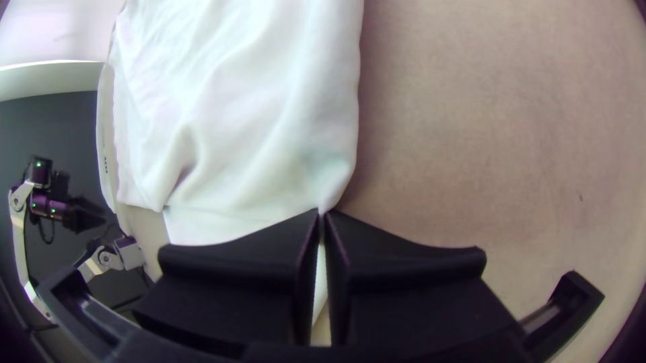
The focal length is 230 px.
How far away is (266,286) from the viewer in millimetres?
37

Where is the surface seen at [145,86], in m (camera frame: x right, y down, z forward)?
(-0.191, -0.073, 0.185)

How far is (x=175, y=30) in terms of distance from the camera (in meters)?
0.171

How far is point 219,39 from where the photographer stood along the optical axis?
0.138 metres

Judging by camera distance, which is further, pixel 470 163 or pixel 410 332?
pixel 470 163

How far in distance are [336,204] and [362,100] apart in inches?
1.89

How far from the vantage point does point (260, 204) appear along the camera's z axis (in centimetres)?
11.9

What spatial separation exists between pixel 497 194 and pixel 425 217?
0.113 ft

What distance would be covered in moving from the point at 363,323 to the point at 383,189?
7.4 cm

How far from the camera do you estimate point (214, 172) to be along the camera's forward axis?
0.411ft

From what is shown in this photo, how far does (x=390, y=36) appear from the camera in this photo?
0.292 feet

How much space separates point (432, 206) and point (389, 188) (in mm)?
21

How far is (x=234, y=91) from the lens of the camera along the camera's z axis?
0.372 feet

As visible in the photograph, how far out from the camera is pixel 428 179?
9.0cm

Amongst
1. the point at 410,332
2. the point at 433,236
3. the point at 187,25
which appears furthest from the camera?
the point at 187,25

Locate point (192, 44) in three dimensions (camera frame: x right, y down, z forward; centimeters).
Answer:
(-10.9, -9.0, 15.3)

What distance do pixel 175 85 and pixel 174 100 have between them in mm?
14

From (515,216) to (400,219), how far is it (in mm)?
56

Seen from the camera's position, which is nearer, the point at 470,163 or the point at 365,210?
the point at 470,163

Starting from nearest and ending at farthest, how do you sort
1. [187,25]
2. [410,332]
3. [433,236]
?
[410,332] → [433,236] → [187,25]

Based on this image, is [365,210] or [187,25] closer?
[365,210]

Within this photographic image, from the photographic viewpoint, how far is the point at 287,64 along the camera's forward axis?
0.105 meters

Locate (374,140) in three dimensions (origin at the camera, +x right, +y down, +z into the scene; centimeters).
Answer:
(2.2, -0.6, 9.9)
